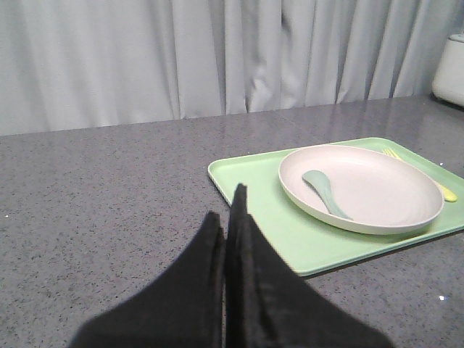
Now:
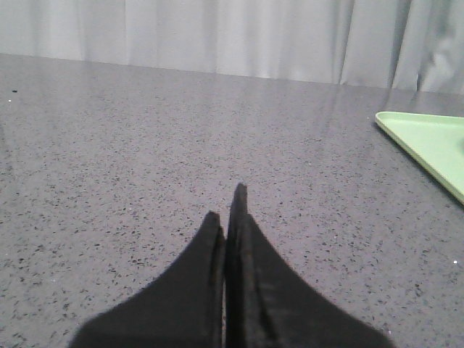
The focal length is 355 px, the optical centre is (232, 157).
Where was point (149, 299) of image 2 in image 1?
on the gripper
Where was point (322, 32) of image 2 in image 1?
[152, 75]
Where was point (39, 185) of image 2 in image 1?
out of view
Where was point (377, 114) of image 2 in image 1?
[209, 166]
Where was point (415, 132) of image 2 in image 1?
[241, 177]
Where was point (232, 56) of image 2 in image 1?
[64, 111]
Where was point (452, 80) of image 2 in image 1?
[272, 99]
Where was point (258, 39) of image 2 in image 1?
[88, 90]
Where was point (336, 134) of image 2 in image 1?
[174, 200]
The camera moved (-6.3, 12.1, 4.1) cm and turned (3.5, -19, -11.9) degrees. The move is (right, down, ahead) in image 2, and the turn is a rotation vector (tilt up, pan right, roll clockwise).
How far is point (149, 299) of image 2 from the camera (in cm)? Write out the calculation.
In image 1: it moves with the camera, so can't triangulate
Estimated depth ≈ 6.7 cm
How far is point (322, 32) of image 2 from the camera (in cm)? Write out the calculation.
In image 1: (152, 75)
Lens distortion: small
Corrected for the turn = (152, 75) rotated by (-3.5, 19, 11.9) degrees = (287, 96)
Disparity in y = 96 − 32 = 64 px
Pixels from centre = 96 − 157 = -61 px
Depth = (focal length × move down − pixels from centre × move ahead) ÷ disparity = (355 × 12.1 − (-61) × 4.1) ÷ 64 = (4295.5 − (-250.1)) ÷ 64 = 4545.6 ÷ 64 = 71.0 cm
